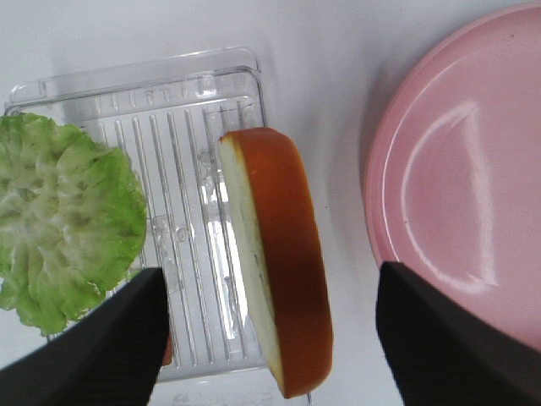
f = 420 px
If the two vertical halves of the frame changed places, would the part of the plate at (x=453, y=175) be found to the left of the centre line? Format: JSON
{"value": "yes"}

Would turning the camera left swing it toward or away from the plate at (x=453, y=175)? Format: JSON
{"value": "away from"}

